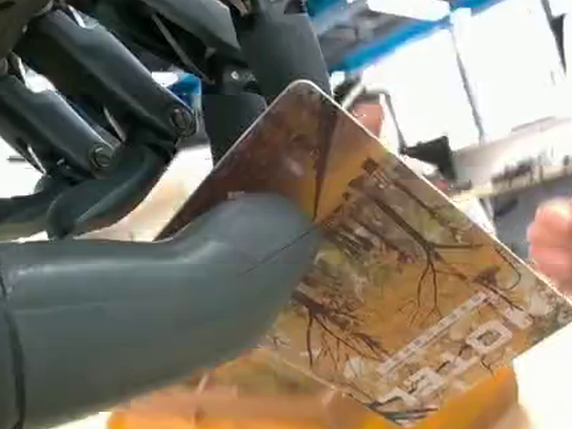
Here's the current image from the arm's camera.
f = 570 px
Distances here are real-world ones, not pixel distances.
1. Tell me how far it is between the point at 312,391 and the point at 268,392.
26 millimeters
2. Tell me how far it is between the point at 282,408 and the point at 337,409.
30 millimeters
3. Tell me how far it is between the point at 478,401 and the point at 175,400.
164 millimeters
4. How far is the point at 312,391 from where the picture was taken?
240 millimeters
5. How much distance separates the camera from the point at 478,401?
298 millimeters
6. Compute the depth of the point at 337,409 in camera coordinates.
235 millimeters
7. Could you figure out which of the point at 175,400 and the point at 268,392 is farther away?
the point at 175,400
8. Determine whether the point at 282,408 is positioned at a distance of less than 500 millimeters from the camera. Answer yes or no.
yes
